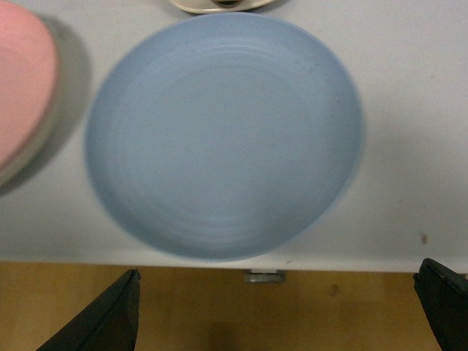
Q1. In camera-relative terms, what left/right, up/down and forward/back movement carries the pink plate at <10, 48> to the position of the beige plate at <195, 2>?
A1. right by 19.3 centimeters / up by 3.2 centimeters / back by 2.7 centimeters

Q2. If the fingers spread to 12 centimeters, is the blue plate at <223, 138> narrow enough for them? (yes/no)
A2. no

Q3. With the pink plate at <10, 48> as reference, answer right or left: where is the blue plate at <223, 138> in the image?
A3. right

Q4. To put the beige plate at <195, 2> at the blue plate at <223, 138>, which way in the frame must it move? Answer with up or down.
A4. down

